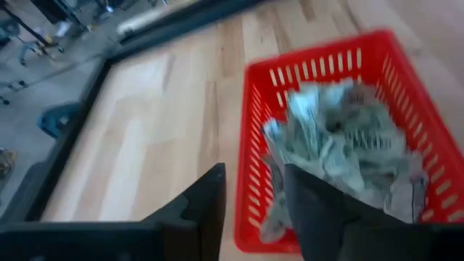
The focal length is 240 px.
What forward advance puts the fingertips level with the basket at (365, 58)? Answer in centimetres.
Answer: 9.8 centimetres
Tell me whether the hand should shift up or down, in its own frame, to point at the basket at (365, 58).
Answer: up
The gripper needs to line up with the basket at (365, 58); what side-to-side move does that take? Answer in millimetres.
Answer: 94 millimetres right
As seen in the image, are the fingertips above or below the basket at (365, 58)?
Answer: below
